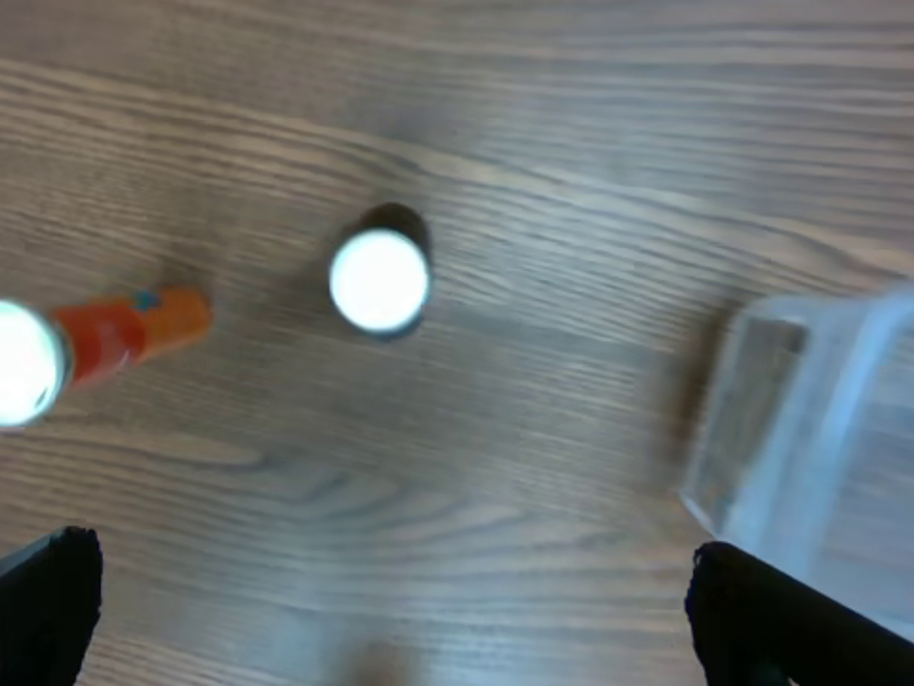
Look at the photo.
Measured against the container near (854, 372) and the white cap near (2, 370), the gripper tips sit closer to the white cap.
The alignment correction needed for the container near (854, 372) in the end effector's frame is 14.6 cm right and 2.0 cm down.
